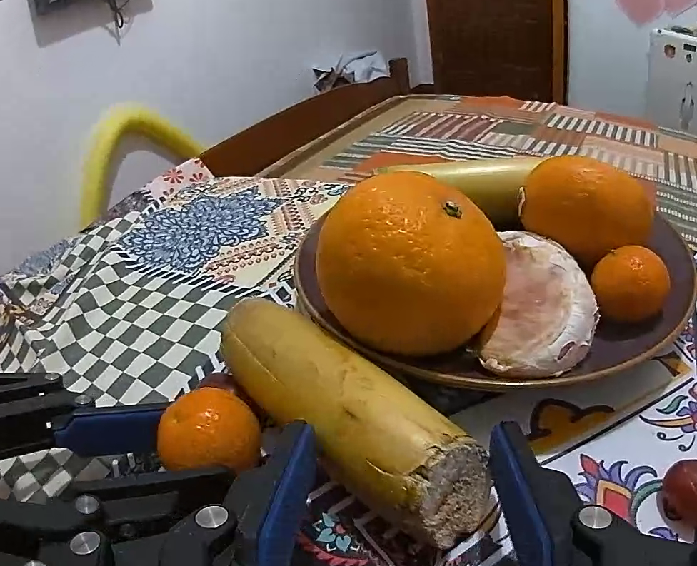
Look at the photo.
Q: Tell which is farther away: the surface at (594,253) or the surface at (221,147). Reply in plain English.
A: Between the surface at (594,253) and the surface at (221,147), the more distant from the lens is the surface at (221,147).
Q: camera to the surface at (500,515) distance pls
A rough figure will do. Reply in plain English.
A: The camera sees the surface at (500,515) at a depth of 12 cm.
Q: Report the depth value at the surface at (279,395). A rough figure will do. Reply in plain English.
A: The surface at (279,395) sits 13 cm from the camera.
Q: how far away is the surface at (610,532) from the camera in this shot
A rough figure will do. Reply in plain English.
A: The surface at (610,532) has a depth from the camera of 6 cm.
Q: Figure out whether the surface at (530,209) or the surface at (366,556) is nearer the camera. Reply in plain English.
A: In the depth comparison of the surface at (366,556) and the surface at (530,209), the closer one is the surface at (366,556).
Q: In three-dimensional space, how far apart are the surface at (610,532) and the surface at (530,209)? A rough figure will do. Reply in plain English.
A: The Euclidean distance from the surface at (610,532) to the surface at (530,209) measures 15 cm.
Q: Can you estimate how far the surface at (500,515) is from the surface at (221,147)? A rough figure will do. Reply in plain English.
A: distance from the surface at (221,147) to the surface at (500,515) is roughly 84 cm
